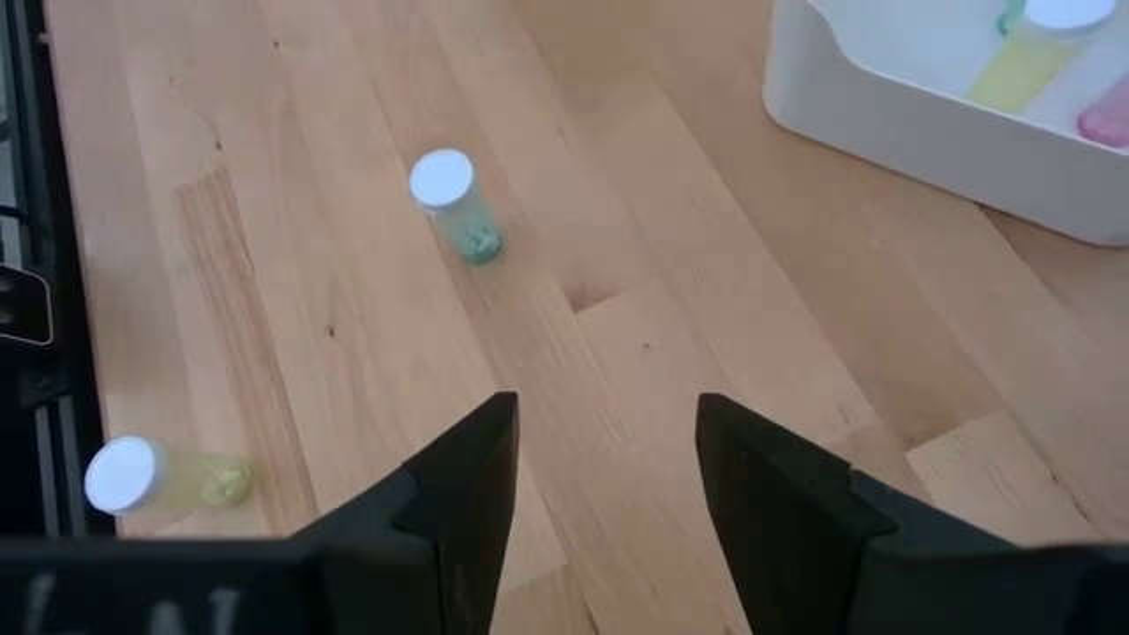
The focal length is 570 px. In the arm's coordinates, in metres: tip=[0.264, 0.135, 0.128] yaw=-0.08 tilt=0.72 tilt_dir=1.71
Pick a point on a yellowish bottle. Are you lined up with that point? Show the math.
Yellowish bottle: at (147, 475)
Going straight down, the gripper lands at: (648, 472)
Offset right in the image ≈ -0.176 m
Offset up in the image ≈ -0.005 m
Image right, in the arm's axes = (cos(yaw), sin(yaw)) = (cos(-0.08), sin(-0.08)) = (0.997, -0.080)
Image up, in the arm's axes = (-sin(yaw), cos(yaw)) = (0.080, 0.997)
Move = offset right * image right + offset up * image up = -0.176 * (0.997, -0.080) + (-0.005) * (0.080, 0.997) = (-0.176, 0.009) m
Target = tip + move = (0.264, 0.135) + (-0.176, 0.009) = (0.088, 0.144) m
Length of the move = sqrt((-0.176)^2 + 0.009^2) = 0.176 m
Lined up (within 0.02 m)? 0.176 >= 0.02, so no
